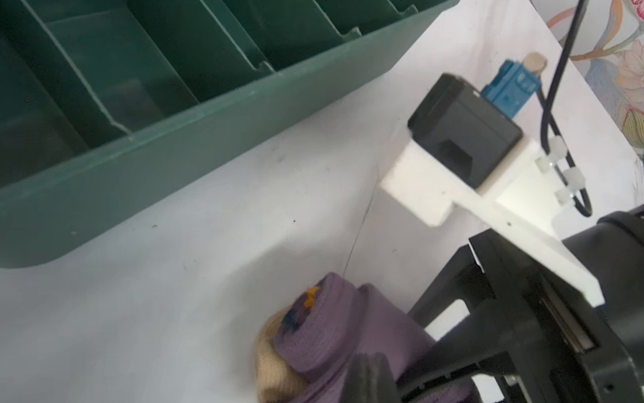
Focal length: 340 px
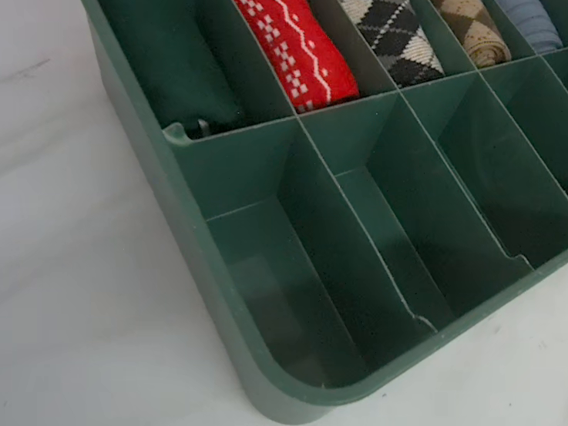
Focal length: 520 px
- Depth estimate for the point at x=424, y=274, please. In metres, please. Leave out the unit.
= 0.289
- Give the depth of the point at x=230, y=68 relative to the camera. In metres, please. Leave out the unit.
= 0.288
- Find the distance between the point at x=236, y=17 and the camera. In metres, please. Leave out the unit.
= 0.274
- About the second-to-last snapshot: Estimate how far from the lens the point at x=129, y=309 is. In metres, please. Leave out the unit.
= 0.169
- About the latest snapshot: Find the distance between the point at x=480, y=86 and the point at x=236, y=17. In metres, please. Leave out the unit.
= 0.137
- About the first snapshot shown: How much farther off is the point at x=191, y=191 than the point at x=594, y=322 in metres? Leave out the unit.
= 0.093
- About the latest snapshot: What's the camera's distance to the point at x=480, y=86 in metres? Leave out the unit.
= 0.288
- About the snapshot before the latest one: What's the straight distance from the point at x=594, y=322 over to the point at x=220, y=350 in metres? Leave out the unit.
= 0.159
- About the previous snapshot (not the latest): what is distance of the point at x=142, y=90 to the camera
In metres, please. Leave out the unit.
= 0.202
